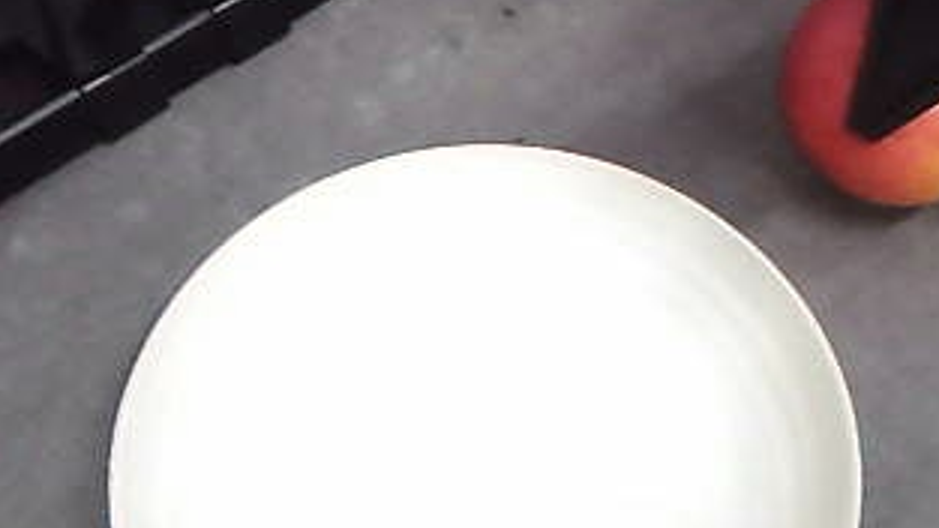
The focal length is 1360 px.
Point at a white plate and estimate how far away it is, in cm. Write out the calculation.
Location: (487, 439)
Edge pixels: (112, 489), (859, 489)
Size in the image = 859 - 112 = 747 px
Physical size ≈ 20.2 cm
Depth = focal length · physical size / size in the image = 1360 · 20.2 / 747 = 36.8 cm
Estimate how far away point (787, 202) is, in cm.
46.0
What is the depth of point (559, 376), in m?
0.41
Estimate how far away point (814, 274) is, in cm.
44.7
